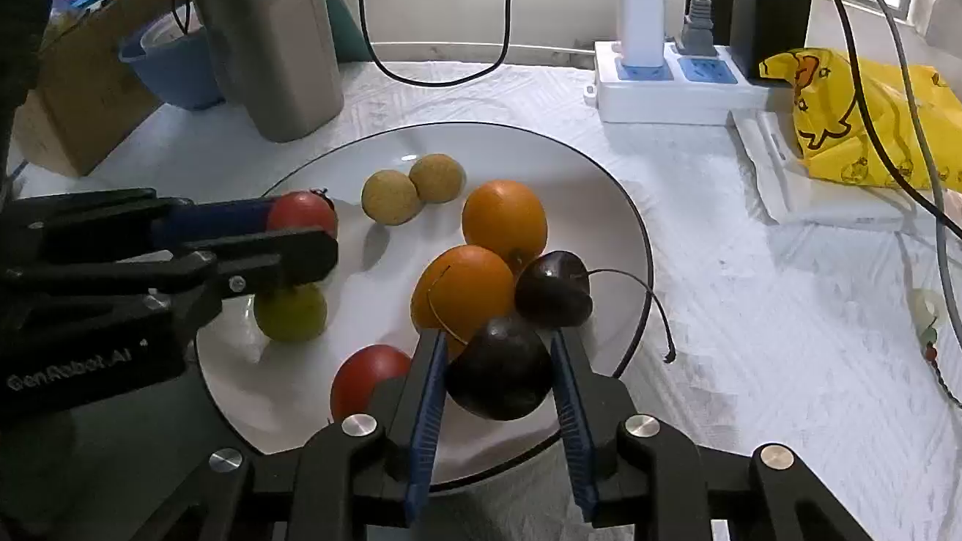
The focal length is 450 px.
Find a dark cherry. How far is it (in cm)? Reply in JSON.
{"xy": [551, 289], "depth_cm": 14.4}
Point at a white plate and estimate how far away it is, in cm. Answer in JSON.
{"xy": [576, 183], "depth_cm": 18.9}
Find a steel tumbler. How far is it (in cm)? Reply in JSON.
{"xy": [269, 22], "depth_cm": 22.9}
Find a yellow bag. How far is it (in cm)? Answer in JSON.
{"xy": [831, 131], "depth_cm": 16.5}
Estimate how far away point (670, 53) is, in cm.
26.6
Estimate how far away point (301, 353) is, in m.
0.16
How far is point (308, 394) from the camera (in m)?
0.15
